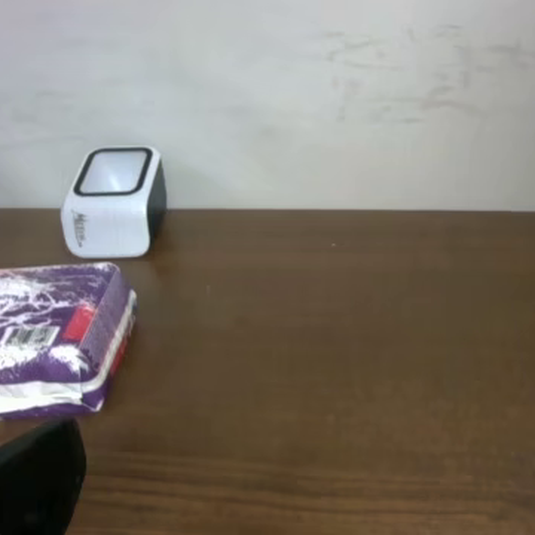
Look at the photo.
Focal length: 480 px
[INFO] the purple pack seen at column 12, row 355 left/right of gripper: Left
[INFO] the purple pack seen at column 12, row 355 axial distance ahead of gripper: 18 centimetres
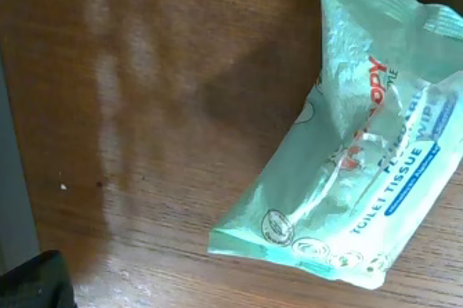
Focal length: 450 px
[INFO] the mint wipes pack seen at column 424, row 71 left/right of gripper: Right
[INFO] the mint wipes pack seen at column 424, row 71 axial distance ahead of gripper: 7 centimetres
